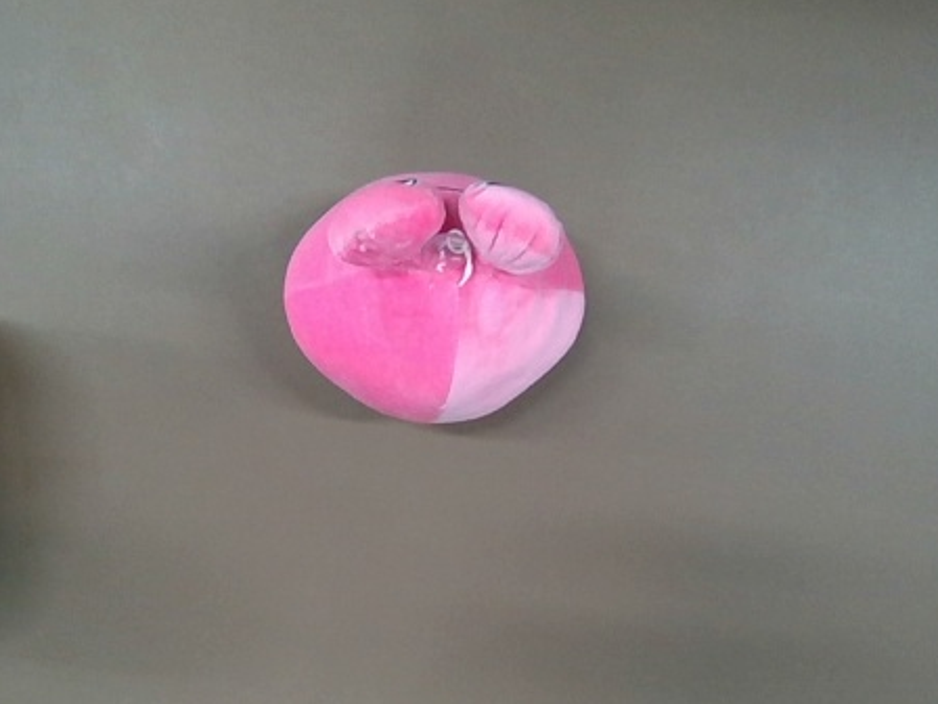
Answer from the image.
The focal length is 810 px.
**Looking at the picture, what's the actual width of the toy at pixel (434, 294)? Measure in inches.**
7.0

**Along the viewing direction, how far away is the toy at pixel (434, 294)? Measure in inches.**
17.0

